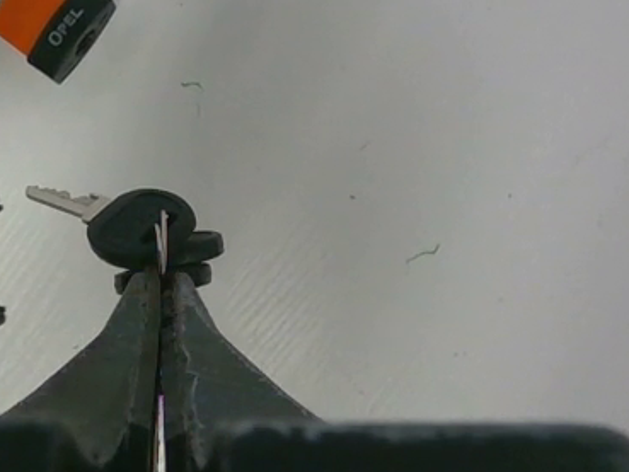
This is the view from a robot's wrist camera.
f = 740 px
Depth-wise, of the surface at (x=391, y=338) and the surface at (x=31, y=467), the nearer is the surface at (x=31, y=467).
Looking through the camera, the surface at (x=329, y=87) is about 355 millimeters away.
The surface at (x=455, y=408) appears at a camera distance of 375 millimeters.
The depth at the surface at (x=561, y=17) is 372 millimeters.
From the viewpoint of this photo, the surface at (x=573, y=82) is 375 millimeters away.
The distance between the lens and the surface at (x=413, y=183) is 365 millimeters.
